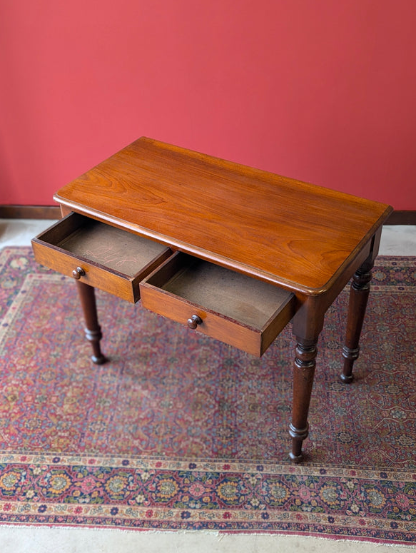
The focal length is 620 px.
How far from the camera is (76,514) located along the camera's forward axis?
194 cm

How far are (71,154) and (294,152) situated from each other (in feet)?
3.49

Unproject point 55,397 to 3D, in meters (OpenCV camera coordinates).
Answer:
(-0.56, 0.45, 2.30)

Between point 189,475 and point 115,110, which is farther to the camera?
point 115,110

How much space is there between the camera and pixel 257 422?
7.14 ft

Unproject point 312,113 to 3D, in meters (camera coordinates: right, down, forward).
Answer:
(0.46, -0.71, 2.73)

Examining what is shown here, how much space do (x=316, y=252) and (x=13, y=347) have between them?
140cm

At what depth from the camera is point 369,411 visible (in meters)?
2.19

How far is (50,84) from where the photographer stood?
9.27 feet

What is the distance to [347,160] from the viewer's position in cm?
285

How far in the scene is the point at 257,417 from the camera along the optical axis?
86.4 inches

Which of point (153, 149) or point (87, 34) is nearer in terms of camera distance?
point (153, 149)

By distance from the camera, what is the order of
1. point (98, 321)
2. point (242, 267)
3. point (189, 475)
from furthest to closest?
point (98, 321)
point (189, 475)
point (242, 267)

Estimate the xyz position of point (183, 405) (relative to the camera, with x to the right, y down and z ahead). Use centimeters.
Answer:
(-9, 46, 225)

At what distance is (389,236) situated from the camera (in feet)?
9.71

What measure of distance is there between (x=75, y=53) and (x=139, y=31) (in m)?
0.31

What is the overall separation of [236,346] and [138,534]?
2.34 ft

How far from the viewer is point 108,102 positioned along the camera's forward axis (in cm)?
283

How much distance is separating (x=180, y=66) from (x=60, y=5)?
1.81 feet

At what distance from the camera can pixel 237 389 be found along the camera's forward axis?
2.29 m

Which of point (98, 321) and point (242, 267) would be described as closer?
point (242, 267)

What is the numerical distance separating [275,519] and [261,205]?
95cm

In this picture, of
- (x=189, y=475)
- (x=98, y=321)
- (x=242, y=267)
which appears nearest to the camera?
(x=242, y=267)
